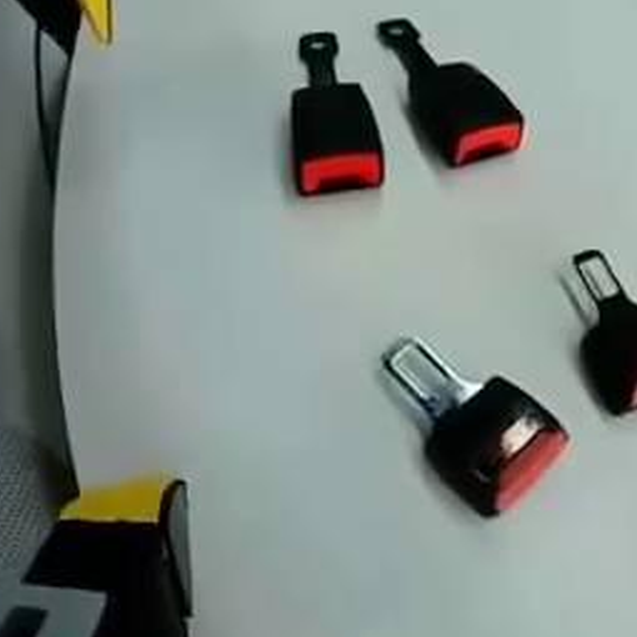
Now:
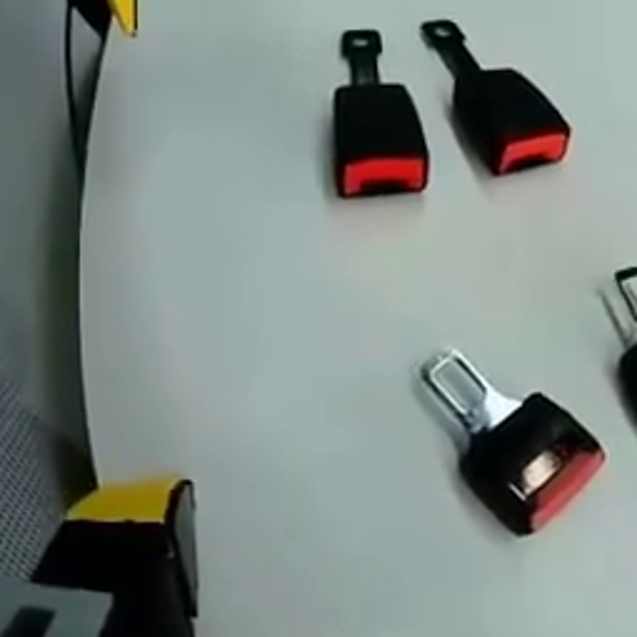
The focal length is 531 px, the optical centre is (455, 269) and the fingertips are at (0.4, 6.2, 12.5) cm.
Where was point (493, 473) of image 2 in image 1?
[457, 457]
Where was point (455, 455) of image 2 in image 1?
[420, 441]
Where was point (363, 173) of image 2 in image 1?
[321, 171]
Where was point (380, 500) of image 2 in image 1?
[350, 488]
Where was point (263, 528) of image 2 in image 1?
[241, 520]
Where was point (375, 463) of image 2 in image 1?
[343, 451]
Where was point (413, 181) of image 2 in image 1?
[370, 176]
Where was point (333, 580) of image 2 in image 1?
[309, 569]
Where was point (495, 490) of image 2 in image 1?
[460, 474]
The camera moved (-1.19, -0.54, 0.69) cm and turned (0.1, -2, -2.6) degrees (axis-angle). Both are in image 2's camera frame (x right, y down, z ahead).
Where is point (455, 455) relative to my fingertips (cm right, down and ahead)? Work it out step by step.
Match in image 1: (420, 441)
Lens distortion: too large to triangulate
Estimated depth ≈ 23.5 cm
Right of the camera ≈ 0.0 cm
Down from the camera ≈ 8.6 cm
From the fingertips = (right, down, depth) - fingertips = (0.0, 8.6, 23.5) - (0.4, 6.2, 12.5) = (-0.4, 2.4, 11.0) cm
Is that point where the fingertips would close? no
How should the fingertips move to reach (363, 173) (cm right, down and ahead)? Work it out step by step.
Match in image 1: (321, 171)
Lens distortion: too large to triangulate
Estimated depth ≈ 27.8 cm
Right of the camera = (x - centre x) × depth / focal length = (363 - 455) × 27.8 / 531 = -4.8 cm
Down from the camera = (y - centre y) × depth / focal length = (173 - 269) × 27.8 / 531 = -5.0 cm
From the fingertips = (right, down, depth) - fingertips = (-4.8, -5.0, 27.8) - (0.4, 6.2, 12.5) = (-5.2, -11.2, 15.3) cm
Is that point where the fingertips would close? no
